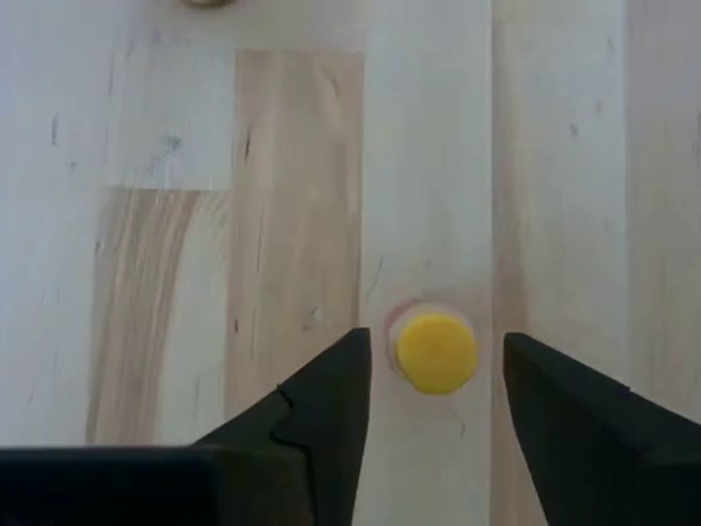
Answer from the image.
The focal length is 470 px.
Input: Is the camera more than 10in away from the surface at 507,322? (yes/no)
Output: No.
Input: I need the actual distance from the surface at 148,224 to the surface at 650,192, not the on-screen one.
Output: 6.6in.
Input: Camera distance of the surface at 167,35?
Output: 6.5in.
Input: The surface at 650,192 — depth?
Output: 6.0in.
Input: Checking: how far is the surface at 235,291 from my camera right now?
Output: 6.2in.
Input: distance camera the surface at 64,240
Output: 6.4in.
